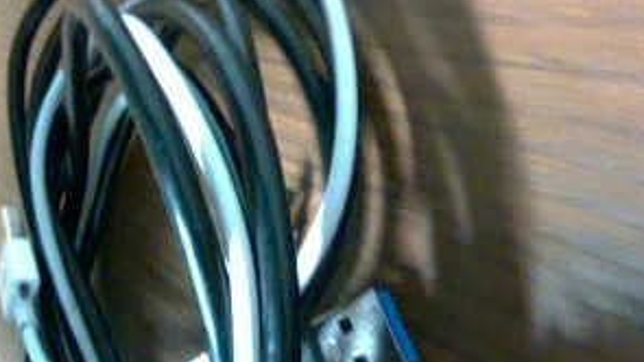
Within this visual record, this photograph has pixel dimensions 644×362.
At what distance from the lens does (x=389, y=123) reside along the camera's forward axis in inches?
4.35

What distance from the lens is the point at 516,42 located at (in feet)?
0.32

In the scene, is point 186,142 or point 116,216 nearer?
point 186,142

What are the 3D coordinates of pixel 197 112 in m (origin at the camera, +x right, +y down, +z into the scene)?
(-0.017, -0.009, 0.096)

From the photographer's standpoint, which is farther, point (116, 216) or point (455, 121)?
point (116, 216)

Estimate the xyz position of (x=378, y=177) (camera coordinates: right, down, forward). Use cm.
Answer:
(0.8, 0.0, 11.1)

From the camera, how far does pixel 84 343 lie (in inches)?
5.49

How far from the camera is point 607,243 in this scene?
0.284 feet

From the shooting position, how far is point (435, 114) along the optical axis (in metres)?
0.10

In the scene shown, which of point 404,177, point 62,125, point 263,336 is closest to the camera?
point 263,336

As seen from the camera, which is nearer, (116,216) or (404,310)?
(404,310)

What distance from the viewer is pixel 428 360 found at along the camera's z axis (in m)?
0.10

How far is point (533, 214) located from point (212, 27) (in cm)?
5.2

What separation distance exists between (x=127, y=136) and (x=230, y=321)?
0.07 m

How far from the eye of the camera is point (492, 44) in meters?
0.10

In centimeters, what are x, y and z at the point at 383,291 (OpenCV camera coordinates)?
(0.9, 1.6, 10.3)

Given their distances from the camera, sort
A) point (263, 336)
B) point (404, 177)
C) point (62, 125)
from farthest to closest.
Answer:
point (62, 125), point (404, 177), point (263, 336)

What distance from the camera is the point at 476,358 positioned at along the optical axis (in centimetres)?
9.6

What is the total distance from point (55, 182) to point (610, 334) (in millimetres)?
113

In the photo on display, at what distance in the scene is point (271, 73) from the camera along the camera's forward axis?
12.9 cm

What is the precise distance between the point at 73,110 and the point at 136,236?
0.105ft

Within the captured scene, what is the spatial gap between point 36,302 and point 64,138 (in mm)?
36

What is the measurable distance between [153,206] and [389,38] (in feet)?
0.22
